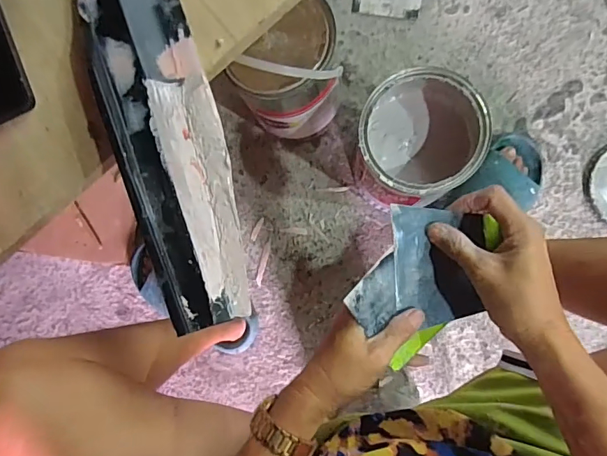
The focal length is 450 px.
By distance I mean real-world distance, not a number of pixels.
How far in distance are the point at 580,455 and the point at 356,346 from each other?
0.176 metres

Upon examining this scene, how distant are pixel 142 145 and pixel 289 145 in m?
0.451

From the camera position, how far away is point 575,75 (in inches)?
31.23

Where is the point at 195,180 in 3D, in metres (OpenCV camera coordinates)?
(-0.095, -0.041, 0.389)

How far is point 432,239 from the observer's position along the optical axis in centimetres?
39.7

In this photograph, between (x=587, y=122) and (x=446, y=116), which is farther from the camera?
(x=587, y=122)

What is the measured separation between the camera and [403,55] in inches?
32.27

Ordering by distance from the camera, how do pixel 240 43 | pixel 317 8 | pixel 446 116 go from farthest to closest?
pixel 446 116 > pixel 317 8 > pixel 240 43

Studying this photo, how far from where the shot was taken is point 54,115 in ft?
1.401

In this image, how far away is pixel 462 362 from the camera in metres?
0.761

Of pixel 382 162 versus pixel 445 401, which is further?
pixel 382 162

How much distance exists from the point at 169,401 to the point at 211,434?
0.055 metres

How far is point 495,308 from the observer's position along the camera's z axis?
1.159 feet

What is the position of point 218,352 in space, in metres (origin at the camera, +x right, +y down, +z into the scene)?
(-0.160, 0.235, 0.813)

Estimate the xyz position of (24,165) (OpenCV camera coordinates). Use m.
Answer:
(-0.271, -0.060, 0.422)

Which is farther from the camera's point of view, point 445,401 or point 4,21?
point 445,401

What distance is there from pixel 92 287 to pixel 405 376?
0.611 meters

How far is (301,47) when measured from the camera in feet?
2.023

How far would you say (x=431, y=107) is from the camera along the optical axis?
677 millimetres

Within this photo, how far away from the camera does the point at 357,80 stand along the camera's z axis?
82.1 cm

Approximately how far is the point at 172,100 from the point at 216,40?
2.84 inches

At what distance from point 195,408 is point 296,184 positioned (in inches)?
18.10

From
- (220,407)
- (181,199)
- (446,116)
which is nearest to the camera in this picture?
(181,199)
